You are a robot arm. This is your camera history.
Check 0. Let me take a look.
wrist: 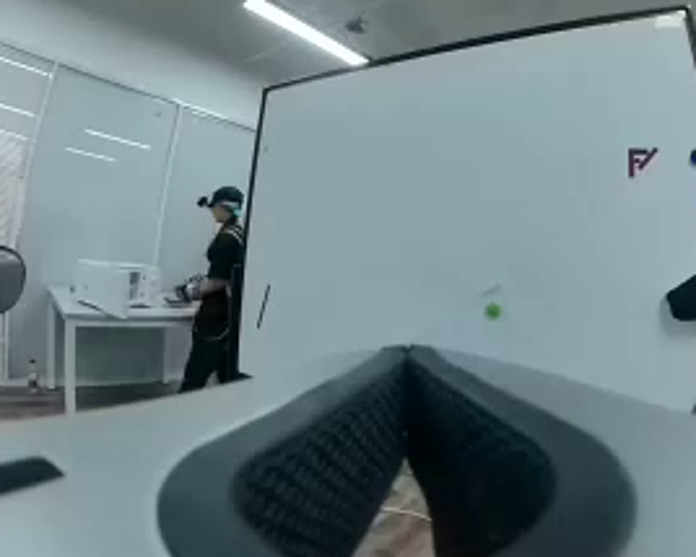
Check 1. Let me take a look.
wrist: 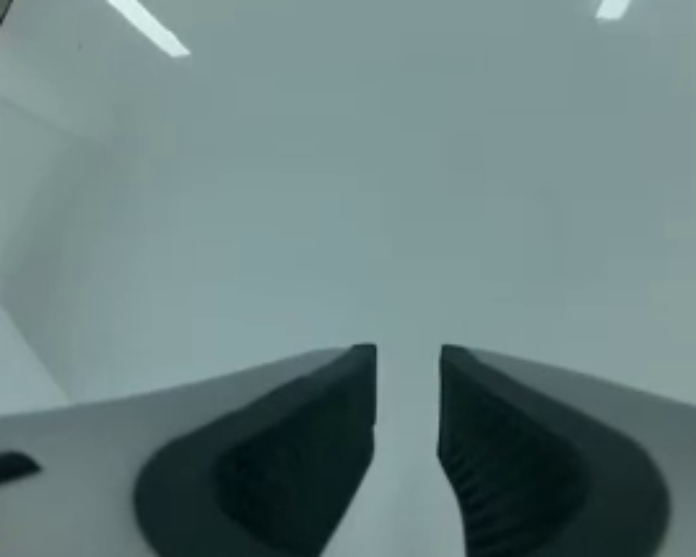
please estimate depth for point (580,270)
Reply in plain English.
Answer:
The camera is 15.4 cm from point (580,270).
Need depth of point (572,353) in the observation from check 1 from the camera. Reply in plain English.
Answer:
Close to 15.5 cm.
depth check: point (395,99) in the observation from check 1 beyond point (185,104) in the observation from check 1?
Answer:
no
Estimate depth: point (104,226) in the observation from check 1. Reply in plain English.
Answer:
The camera is 28.5 cm from point (104,226) in the observation from check 1.
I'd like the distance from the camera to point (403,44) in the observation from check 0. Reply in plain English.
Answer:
About 425.6 cm.
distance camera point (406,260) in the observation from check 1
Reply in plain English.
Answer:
18.6 cm or so.
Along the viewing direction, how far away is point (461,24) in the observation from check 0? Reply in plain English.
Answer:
375.0 cm from the camera.
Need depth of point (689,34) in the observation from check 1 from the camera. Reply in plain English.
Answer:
It's 12.5 cm away.
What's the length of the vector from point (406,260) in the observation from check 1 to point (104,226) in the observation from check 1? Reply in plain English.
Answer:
About 23.6 cm, straight-line.
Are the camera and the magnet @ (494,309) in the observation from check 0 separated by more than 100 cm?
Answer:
no
